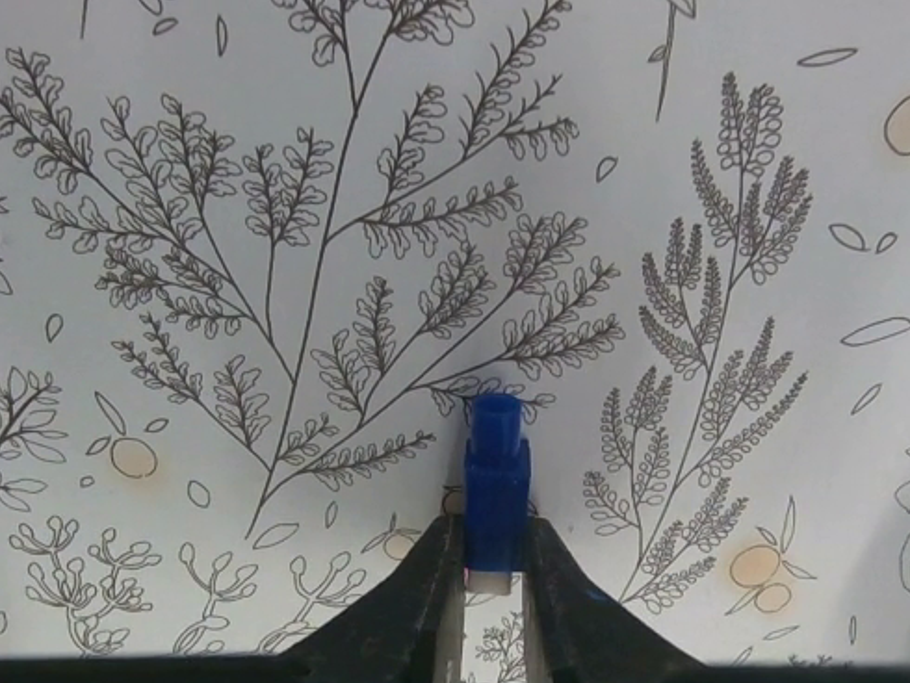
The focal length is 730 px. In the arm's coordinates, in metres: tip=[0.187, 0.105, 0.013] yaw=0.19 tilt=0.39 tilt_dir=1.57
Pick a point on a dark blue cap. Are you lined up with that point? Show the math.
Dark blue cap: pixel (498, 450)
Going straight down, the gripper lands at: (491, 534)
Offset right in the picture: about 0.001 m
Offset up in the picture: about 0.022 m
Picture right, in the arm's axes = (cos(yaw), sin(yaw)) = (cos(0.19), sin(0.19)) = (0.982, 0.189)
Picture up, in the arm's axes = (-sin(yaw), cos(yaw)) = (-0.189, 0.982)
Move = offset right * picture right + offset up * picture up = 0.001 * (0.982, 0.189) + 0.022 * (-0.189, 0.982) = (-0.003, 0.022) m
Target = tip + move = (0.187, 0.105) + (-0.003, 0.022) = (0.184, 0.127) m
Distance to move = sqrt((-0.003)^2 + 0.022^2) = 0.022 m
Lined up (within 0.02 m)? 0.022 >= 0.02, so no
